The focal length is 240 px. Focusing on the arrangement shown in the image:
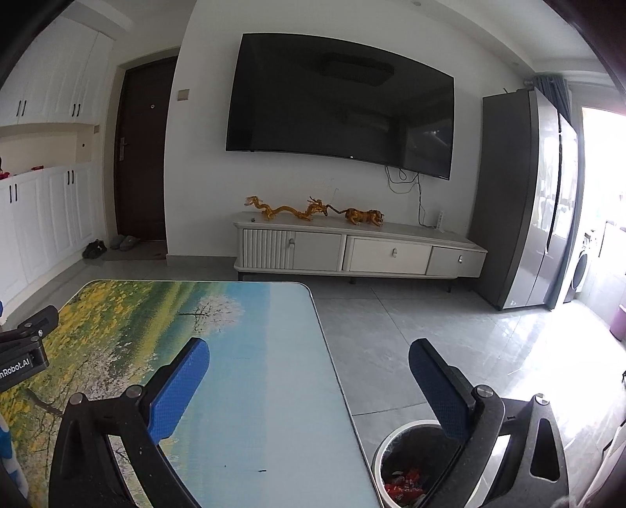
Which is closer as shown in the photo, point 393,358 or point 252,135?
point 393,358

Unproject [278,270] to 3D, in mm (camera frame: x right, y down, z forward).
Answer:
(-172, -7, 1432)

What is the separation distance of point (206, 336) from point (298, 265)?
1048 millimetres

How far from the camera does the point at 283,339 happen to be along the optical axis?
0.41 metres

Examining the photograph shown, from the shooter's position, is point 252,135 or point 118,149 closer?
point 252,135

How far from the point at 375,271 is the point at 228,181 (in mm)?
1110

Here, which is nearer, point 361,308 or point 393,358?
point 393,358

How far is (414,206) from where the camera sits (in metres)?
1.62

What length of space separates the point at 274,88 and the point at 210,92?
0.44 metres

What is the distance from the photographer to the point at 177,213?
1499 millimetres

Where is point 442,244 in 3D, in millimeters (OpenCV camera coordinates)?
(889, -181, 1413)

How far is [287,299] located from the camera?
1.676 ft

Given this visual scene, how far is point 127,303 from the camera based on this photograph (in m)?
0.45

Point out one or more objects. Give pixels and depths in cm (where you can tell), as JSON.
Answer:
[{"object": "white TV cabinet", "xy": [352, 250], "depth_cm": 140.5}, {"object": "round bin", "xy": [385, 449], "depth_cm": 36.3}, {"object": "grey fridge", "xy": [527, 203]}, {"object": "wall TV", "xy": [340, 113], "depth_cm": 123.6}]

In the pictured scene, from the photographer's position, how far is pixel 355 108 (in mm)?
1222

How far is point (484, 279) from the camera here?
1.55m

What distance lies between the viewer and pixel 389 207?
161.0cm

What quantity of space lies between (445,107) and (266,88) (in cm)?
121.8
